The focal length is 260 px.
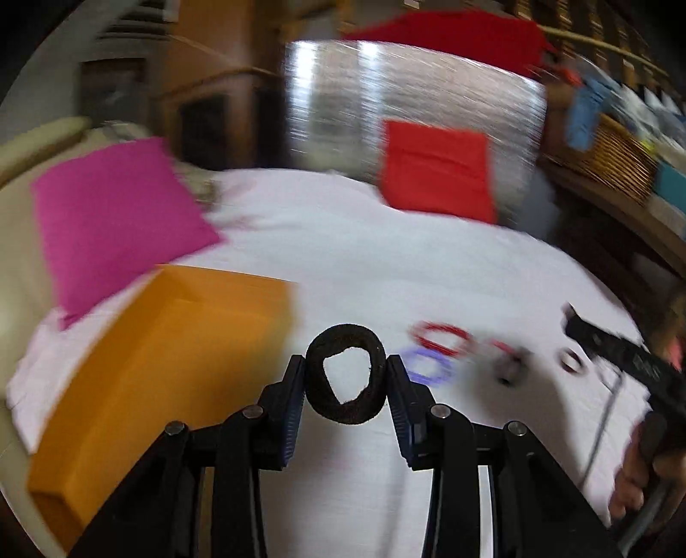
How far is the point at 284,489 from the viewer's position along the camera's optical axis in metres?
0.164

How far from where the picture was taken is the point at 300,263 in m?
0.428

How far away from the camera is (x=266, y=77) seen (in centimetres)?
70.2

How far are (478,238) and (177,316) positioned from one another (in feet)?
2.055

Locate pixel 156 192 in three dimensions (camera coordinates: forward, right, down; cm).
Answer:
(40.2, -37.2, -20.4)

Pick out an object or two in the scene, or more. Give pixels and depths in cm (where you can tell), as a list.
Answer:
- white cloth table cover (385, 265): 42.5 cm
- black fuzzy fabric hair band (345, 374)
- purple beaded bracelet (428, 370)
- red square cushion (437, 172): 76.0 cm
- orange rectangular box (150, 368): 23.5 cm
- magenta square cushion (111, 219)

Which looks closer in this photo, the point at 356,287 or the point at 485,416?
the point at 485,416

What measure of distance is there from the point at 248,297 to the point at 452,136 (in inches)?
35.63

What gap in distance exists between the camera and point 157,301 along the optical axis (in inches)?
11.27

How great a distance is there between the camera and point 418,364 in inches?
10.61

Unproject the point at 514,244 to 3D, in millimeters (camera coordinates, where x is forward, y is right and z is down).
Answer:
(560, 439, -126)

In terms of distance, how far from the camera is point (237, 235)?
1.768ft

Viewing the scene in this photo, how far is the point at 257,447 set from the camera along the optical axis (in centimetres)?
6.4

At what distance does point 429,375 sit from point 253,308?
21.2 centimetres

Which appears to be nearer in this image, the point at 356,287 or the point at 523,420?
the point at 523,420

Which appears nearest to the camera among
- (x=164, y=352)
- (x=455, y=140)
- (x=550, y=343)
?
(x=164, y=352)

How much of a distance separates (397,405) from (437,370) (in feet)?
0.650

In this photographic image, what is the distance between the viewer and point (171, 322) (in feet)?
0.955
